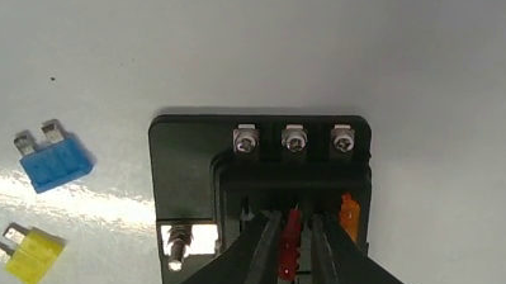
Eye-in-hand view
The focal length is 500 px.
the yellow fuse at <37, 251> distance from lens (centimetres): 16.8
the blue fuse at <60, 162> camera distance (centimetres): 15.6
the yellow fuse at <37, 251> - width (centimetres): 1.8
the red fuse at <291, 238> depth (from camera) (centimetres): 15.0
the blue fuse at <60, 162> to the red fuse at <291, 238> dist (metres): 0.076
